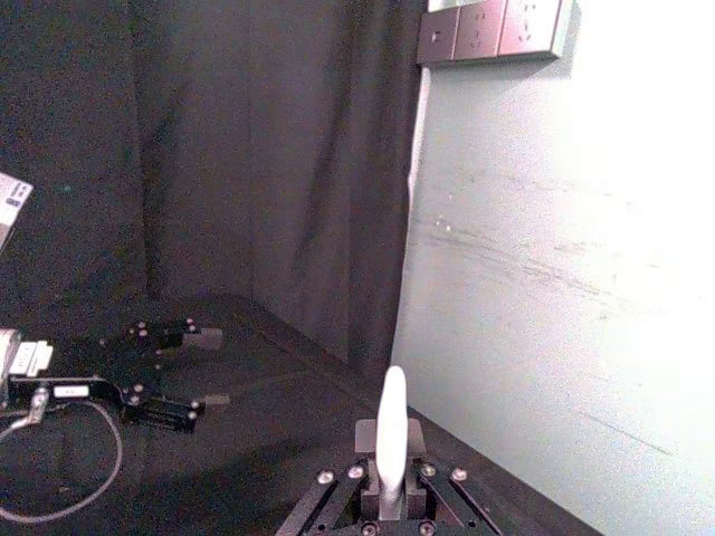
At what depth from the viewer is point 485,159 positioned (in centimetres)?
78.4

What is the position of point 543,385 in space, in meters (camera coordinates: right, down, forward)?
(0.317, 0.199, 0.742)

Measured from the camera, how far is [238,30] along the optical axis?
0.735 m

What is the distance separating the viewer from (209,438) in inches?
17.75

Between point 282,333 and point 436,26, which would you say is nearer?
point 282,333

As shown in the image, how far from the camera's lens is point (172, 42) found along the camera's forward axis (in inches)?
27.31

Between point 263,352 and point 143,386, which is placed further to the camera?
point 263,352

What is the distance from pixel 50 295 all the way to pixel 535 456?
2.810 feet

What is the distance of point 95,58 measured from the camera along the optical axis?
0.645 m

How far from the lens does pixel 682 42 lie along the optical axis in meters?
0.560

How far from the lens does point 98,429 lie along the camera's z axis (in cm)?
44.6

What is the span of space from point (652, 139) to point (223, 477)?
669 mm

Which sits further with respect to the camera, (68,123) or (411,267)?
(411,267)

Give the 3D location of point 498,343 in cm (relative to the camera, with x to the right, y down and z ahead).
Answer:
(25.8, 13.6, 79.9)

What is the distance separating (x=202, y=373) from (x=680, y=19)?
0.766 metres

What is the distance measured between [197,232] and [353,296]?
1.122 ft

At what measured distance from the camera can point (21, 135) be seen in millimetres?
625
